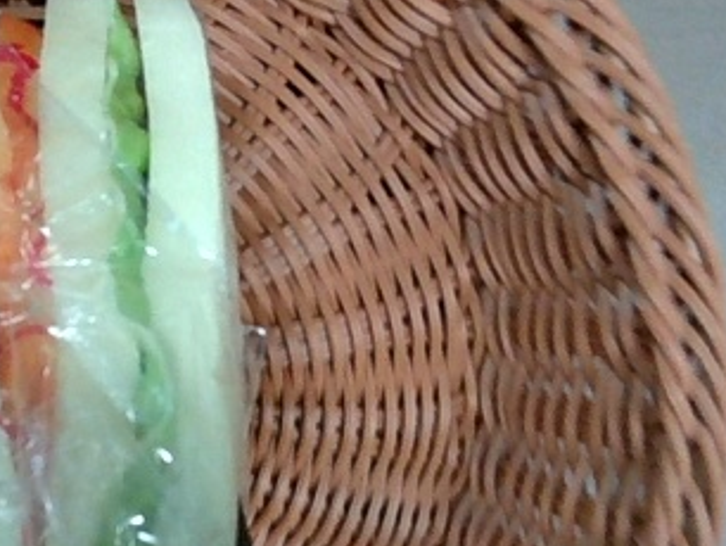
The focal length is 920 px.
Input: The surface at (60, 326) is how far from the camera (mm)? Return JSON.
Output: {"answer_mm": 126}
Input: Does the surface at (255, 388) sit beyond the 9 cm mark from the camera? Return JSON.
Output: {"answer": true}
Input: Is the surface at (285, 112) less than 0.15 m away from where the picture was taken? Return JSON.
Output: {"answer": false}
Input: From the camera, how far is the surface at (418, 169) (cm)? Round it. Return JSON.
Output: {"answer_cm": 22}
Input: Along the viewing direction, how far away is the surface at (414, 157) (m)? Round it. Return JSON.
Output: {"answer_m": 0.22}
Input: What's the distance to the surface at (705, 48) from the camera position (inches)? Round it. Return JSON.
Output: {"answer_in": 9}
